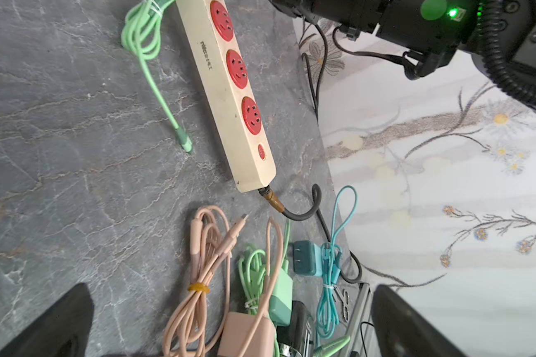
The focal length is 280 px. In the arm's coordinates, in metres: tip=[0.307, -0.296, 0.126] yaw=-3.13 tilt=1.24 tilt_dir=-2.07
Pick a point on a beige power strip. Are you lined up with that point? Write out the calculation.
Beige power strip: pixel (201, 3)
Where the gripper would land, going straight down: (69, 303)
Error right in the picture ≈ 0.026 m
Error up in the picture ≈ 0.218 m
Picture right, in the arm's axes = (cos(yaw), sin(yaw)) = (cos(-3.13), sin(-3.13)) = (-1.000, -0.012)
Picture up, in the arm's axes = (-sin(yaw), cos(yaw)) = (0.012, -1.000)
Move = error right × picture right + error up × picture up = 0.026 × (-1.000, -0.012) + 0.218 × (0.012, -1.000) = (-0.023, -0.218) m
New position = tip + move = (0.307, -0.296) + (-0.023, -0.218) = (0.284, -0.514) m
Length of the move = √((-0.023)² + (-0.218)²) = 0.219 m
Lined up (within 0.02 m)? 0.219 ≥ 0.02, so no
